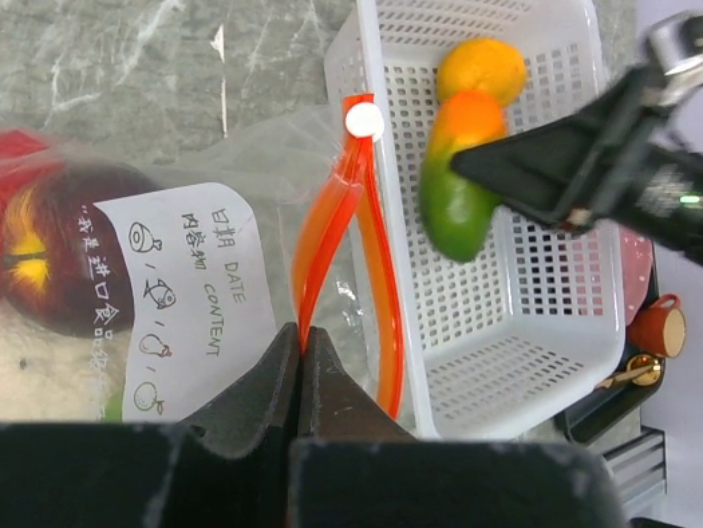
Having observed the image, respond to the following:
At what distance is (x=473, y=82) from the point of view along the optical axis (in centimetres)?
44.8

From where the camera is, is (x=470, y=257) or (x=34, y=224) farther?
(x=470, y=257)

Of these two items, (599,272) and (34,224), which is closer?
(34,224)

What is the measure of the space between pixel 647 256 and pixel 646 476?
31.2 cm

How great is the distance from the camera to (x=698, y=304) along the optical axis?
2.349 feet

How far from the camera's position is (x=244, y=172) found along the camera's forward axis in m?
0.38

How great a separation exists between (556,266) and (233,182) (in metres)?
0.32

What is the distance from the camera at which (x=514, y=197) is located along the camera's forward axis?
13.37 inches

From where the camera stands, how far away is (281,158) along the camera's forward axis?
40.0 cm

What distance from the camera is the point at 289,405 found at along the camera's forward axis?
0.294 ft

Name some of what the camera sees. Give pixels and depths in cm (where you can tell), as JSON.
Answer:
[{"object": "white label", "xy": [190, 287]}, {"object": "orange", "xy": [481, 70], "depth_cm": 44.8}, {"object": "cauliflower", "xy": [11, 367]}, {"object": "white bead", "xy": [364, 119]}, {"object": "zipper", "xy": [311, 266]}, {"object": "dark purple ball", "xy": [70, 266], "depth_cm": 24.2}]

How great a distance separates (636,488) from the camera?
2.378 feet

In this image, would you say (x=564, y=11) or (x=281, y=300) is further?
(x=564, y=11)

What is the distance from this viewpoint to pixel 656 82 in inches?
12.09

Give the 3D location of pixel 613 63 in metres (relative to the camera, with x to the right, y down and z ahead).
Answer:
(0.338, -0.258, 0.690)

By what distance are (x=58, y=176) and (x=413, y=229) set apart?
0.29 metres

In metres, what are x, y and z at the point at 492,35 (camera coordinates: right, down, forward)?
(0.125, -0.204, 0.475)

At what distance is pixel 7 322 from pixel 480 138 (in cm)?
30.0
